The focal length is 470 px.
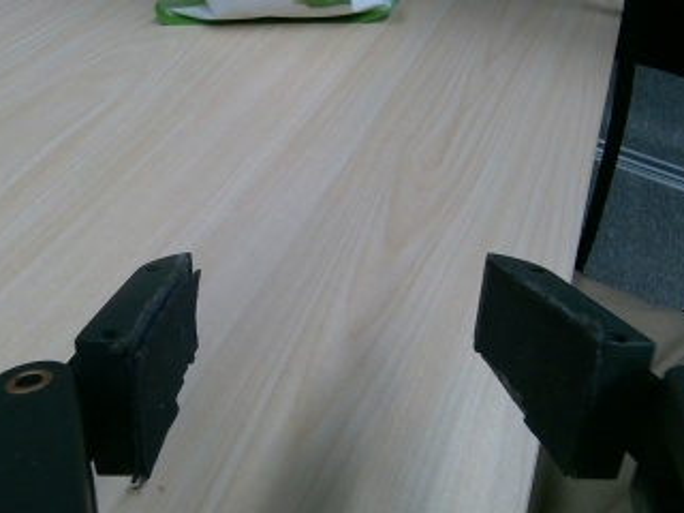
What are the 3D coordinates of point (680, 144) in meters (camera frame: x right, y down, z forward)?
(0.900, -0.300, 1.325)

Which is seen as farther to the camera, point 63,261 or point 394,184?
point 394,184

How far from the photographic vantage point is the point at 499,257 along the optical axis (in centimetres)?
10.3

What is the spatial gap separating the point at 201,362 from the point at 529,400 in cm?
10.5

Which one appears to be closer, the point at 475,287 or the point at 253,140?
the point at 475,287

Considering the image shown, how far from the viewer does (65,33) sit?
0.250 metres

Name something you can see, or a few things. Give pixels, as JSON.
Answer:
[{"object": "bag", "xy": [272, 11]}]

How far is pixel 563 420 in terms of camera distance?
7.9cm

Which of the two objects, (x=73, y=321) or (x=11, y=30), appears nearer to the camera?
(x=73, y=321)

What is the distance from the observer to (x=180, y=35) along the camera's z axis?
0.860 ft

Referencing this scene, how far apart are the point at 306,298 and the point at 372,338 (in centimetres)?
2.8

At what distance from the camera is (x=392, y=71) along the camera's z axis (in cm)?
26.4

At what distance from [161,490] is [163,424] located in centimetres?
6.9

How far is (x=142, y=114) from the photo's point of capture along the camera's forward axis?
219 mm

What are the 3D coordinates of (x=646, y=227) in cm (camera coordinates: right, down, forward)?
(69.8, -6.7, 113.6)

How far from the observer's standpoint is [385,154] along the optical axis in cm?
22.3

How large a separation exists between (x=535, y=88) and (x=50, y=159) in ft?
0.836

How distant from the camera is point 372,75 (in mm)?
259
